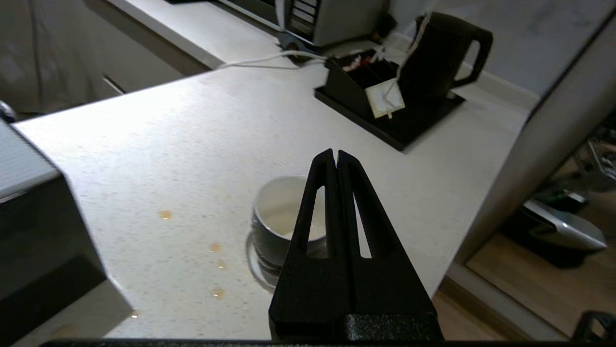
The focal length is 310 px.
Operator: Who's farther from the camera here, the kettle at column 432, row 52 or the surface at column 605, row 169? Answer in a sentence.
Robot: When the kettle at column 432, row 52 and the surface at column 605, row 169 are compared by camera distance, the farther is the surface at column 605, row 169.
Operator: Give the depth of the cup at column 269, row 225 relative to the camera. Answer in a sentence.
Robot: From the lens, the cup at column 269, row 225 is about 31.3 cm away.
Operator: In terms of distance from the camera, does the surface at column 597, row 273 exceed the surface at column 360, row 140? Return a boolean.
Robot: true
